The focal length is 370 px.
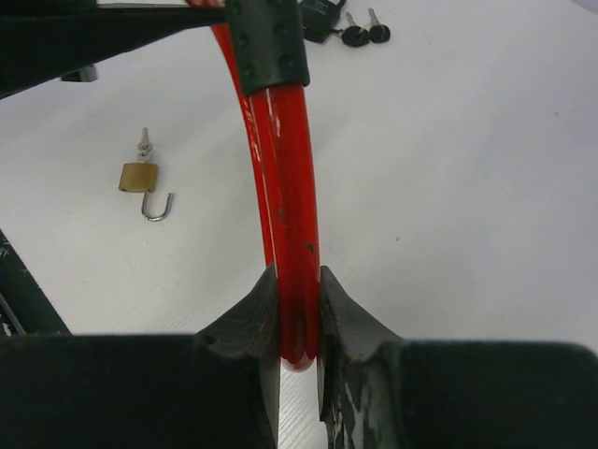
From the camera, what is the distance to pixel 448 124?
1.343 ft

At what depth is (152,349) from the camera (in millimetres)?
34

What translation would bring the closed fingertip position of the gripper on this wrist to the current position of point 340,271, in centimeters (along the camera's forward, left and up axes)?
(20.7, -3.8, -2.3)

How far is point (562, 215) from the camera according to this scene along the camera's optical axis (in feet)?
1.193

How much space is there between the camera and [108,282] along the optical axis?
367 millimetres

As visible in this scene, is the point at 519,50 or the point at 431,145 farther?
the point at 519,50

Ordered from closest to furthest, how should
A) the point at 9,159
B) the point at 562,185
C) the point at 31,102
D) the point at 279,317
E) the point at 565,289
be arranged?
the point at 279,317
the point at 565,289
the point at 562,185
the point at 9,159
the point at 31,102

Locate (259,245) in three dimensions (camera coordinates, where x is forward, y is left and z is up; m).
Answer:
(0.371, 0.043, -0.017)

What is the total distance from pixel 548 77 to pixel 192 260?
454 millimetres

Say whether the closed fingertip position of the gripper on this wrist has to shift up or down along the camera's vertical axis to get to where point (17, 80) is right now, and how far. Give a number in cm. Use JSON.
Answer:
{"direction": "up", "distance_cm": 6.8}

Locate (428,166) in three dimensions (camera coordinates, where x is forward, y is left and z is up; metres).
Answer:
(0.392, -0.135, 0.066)

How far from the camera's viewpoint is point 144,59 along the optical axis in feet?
1.547

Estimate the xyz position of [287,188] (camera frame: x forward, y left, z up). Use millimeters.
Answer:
(91, 4, 10)

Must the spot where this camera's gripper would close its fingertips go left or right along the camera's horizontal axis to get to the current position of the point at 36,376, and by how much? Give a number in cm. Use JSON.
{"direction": "left", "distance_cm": 2.3}

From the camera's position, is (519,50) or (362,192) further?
(519,50)

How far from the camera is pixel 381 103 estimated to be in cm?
42.6

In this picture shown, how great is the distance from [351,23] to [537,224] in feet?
1.085

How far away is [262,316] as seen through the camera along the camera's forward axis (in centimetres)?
9.1

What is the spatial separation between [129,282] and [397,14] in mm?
462

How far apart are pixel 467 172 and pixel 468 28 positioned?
0.210m

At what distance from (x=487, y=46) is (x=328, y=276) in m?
0.456

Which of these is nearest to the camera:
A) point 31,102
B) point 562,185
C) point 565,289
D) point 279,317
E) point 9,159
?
point 279,317

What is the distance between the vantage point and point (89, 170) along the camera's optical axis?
41.6cm

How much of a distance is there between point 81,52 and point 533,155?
41.7cm

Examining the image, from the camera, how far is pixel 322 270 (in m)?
0.135

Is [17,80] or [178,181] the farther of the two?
[178,181]

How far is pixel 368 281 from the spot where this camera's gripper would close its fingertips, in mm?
215
